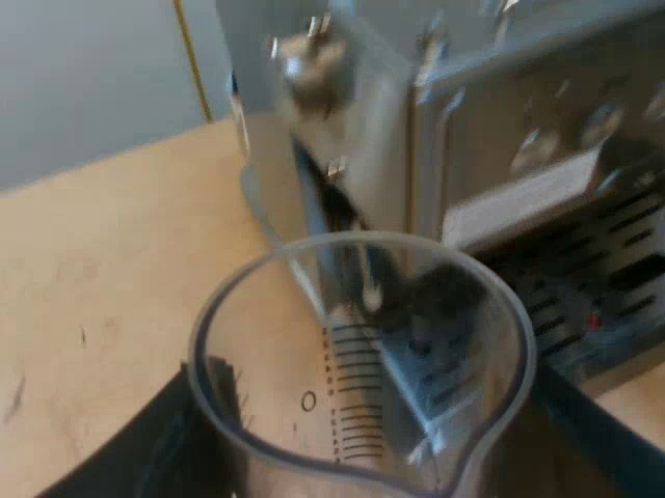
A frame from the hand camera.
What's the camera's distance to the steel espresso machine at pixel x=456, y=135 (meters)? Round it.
0.20

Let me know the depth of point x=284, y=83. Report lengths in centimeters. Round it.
26

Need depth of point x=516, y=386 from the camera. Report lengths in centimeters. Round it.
10

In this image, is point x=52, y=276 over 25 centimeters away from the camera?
yes

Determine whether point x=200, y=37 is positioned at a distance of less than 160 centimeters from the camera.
yes

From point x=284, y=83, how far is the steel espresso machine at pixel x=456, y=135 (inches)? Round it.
4

